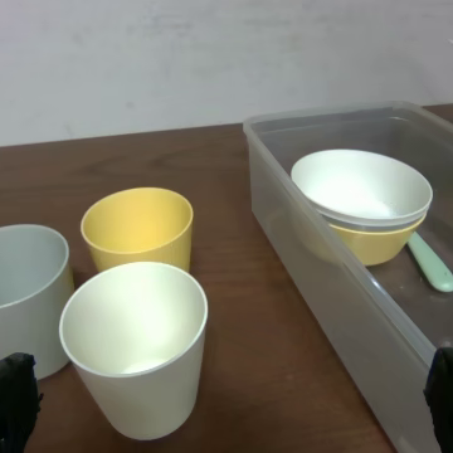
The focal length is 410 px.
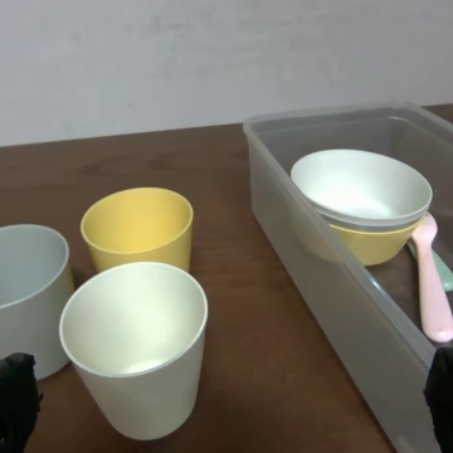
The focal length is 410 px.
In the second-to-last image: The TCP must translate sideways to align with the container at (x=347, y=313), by 8 cm right.
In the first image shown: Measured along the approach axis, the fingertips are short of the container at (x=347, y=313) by 13 cm.
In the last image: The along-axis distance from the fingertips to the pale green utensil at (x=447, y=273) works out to 22 cm.
